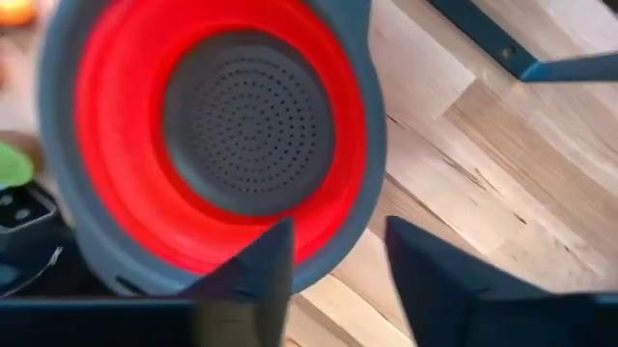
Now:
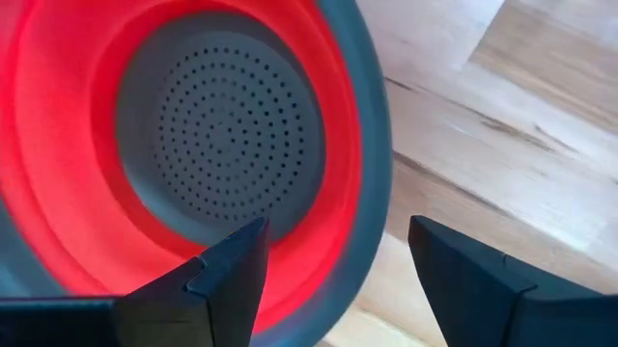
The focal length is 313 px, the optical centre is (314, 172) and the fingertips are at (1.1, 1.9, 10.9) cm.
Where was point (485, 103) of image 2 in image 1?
[447, 146]
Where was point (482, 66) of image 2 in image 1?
[450, 120]
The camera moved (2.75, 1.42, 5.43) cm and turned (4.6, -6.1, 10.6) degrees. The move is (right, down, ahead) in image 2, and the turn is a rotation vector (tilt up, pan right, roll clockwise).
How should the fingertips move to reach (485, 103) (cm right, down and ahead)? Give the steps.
Same point in image 1: (447, 146)
Lens distortion: small
With the camera's turn undone = (447, 146) rotated by (-4.6, 6.1, -10.6) degrees = (482, 142)
Disparity in y = 142 - 103 = 39 px
Pixels from centre = 142 - 172 = -30 px
Depth = (focal length * move down - pixels from centre * move ahead) / disparity = (313 * 1.42 - (-30) * 5.43) / 39 = (444.46 - (-162.9)) / 39 = 607.36 / 39 = 15.6 cm
Right of the camera = (x - centre x) * depth / focal length = (485 - 314) * 15.6 / 313 = 8.5 cm
Down from the camera = (y - centre y) * depth / focal length = (103 - 172) * 15.6 / 313 = -3.4 cm
Offset = (right, down, depth) - fingertips = (8.5, -3.4, 15.6) - (1.1, 1.9, 10.9) = (7.4, -5.3, 4.7) cm
Between the fingers? no
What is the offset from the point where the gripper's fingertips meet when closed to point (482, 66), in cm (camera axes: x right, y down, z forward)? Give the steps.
Same point in image 1: (450, 120)
Lens distortion: small
With the camera's turn undone = (450, 120) rotated by (-4.6, 6.1, -10.6) degrees = (479, 115)
Disparity in y = 115 - 66 = 49 px
Pixels from centre = 115 - 172 = -57 px
Depth = (focal length * move down - pixels from centre * move ahead) / disparity = (313 * 1.42 - (-57) * 5.43) / 49 = (444.46 - (-309.51)) / 49 = 753.97 / 49 = 15.4 cm
Right of the camera = (x - centre x) * depth / focal length = (482 - 314) * 15.4 / 313 = 8.3 cm
Down from the camera = (y - centre y) * depth / focal length = (66 - 172) * 15.4 / 313 = -5.2 cm
Offset = (right, down, depth) - fingertips = (8.3, -5.2, 15.4) - (1.1, 1.9, 10.9) = (7.2, -7.1, 4.5) cm
Between the fingers? no
